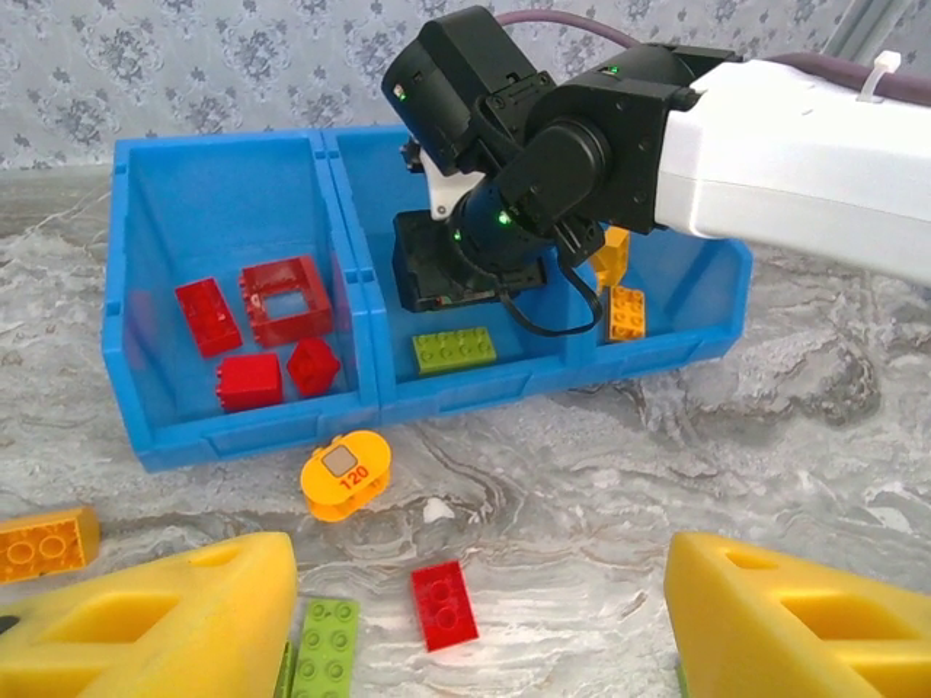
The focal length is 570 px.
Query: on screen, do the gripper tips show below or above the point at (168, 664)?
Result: above
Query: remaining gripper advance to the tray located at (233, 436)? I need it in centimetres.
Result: 23.6
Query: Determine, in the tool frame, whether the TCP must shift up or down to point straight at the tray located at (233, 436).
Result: down
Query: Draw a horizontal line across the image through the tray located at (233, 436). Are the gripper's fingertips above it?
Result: nope
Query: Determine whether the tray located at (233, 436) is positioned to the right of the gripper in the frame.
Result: nope
